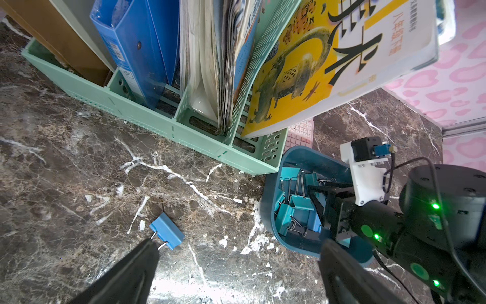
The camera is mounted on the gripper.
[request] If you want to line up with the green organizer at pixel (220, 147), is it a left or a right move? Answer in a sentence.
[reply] Pretty sure it's left.
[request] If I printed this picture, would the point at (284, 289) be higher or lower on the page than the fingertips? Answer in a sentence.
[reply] In the picture, the point at (284, 289) appears lower than the fingertips.
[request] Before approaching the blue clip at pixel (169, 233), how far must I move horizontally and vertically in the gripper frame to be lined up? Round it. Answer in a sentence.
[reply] The in-plane displacement from the gripper axis to the blue clip at pixel (169, 233) amounts to 10 cm left and 13 cm down.
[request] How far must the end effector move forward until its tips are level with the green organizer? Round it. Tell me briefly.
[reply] Something like 16 cm.
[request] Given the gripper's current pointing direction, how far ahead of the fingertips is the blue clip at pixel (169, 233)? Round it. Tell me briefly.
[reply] Close to 11 cm.
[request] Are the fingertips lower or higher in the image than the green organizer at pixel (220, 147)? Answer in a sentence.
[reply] In the image, the fingertips appear lower than the green organizer at pixel (220, 147).
